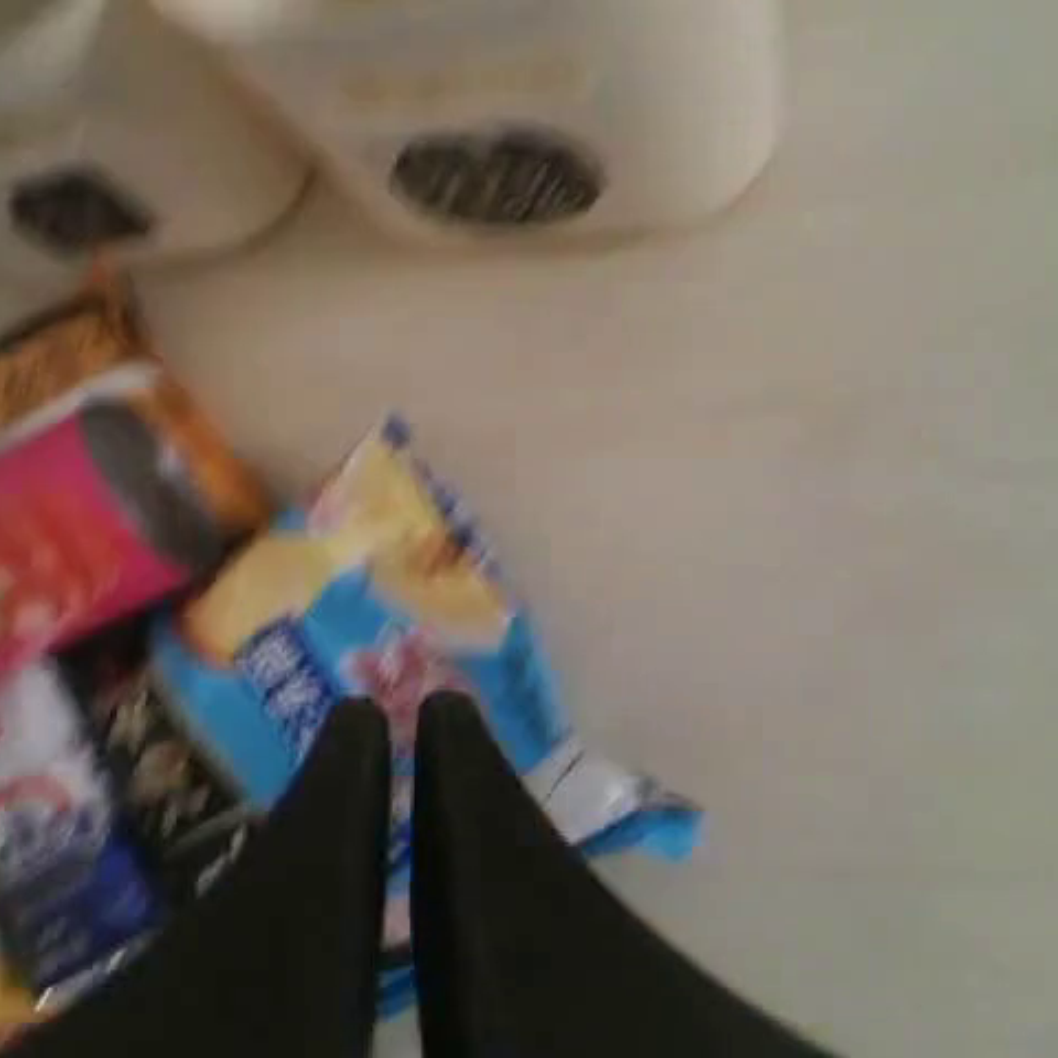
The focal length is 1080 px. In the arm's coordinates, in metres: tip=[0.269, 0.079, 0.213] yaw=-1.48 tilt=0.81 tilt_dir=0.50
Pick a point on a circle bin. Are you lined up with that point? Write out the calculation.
Circle bin: at (543, 89)
Spot straight below the gripper: (681, 851)
Gap right in the image: about -0.010 m
Gap up in the image: about 0.197 m
Image right, in the arm's axes = (cos(yaw), sin(yaw)) = (cos(-1.48), sin(-1.48)) = (0.091, -0.996)
Image up, in the arm's axes = (-sin(yaw), cos(yaw)) = (0.996, 0.091)
Move = gap right * image right + gap up * image up = -0.010 * (0.091, -0.996) + 0.197 * (0.996, 0.091) = (0.195, 0.028) m
Goal = tip + move = (0.269, 0.079) + (0.195, 0.028) = (0.464, 0.107) m
Length of the move = sqrt(0.195^2 + 0.028^2) = 0.197 m
Lined up (within 0.02 m)? 0.197 >= 0.02, so no
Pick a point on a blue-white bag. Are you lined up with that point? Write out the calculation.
Blue-white bag: at (366, 585)
Spot straight below the gripper: (681, 851)
Gap right in the image: about -0.087 m
Gap up in the image: about 0.078 m
Image right, in the arm's axes = (cos(yaw), sin(yaw)) = (cos(-1.48), sin(-1.48)) = (0.091, -0.996)
Image up, in the arm's axes = (-sin(yaw), cos(yaw)) = (0.996, 0.091)
Move = gap right * image right + gap up * image up = -0.087 * (0.091, -0.996) + 0.078 * (0.996, 0.091) = (0.070, 0.094) m
Goal = tip + move = (0.269, 0.079) + (0.070, 0.094) = (0.339, 0.173) m
Length of the move = sqrt(0.070^2 + 0.094^2) = 0.117 m
Lined up (within 0.02 m)? 0.117 >= 0.02, so no
